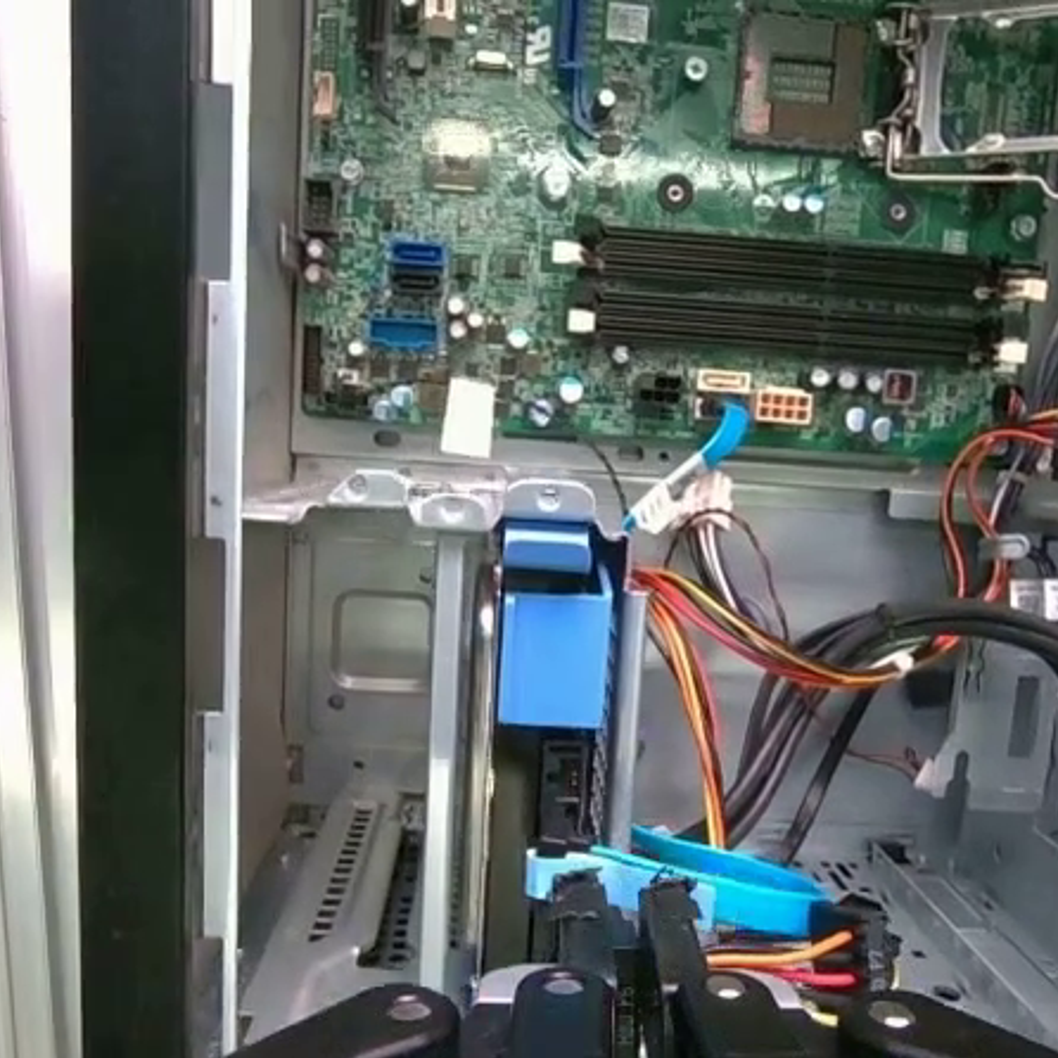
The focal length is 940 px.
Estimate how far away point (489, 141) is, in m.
0.309
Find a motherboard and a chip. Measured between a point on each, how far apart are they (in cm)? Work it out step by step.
Motherboard: pixel (610, 212), depth ≈ 31.4 cm
Chip: pixel (800, 96), depth ≈ 31.2 cm
Offset in the image plane ≈ 7.5 cm
Depth offset = 31.4 - 31.2 = 0.2 cm
Distance = √(offset in the image plane² + depth offset²) = √(7.5² + 0.2²) = 7.5 cm
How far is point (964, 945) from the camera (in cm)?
28.7
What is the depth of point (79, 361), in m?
0.158
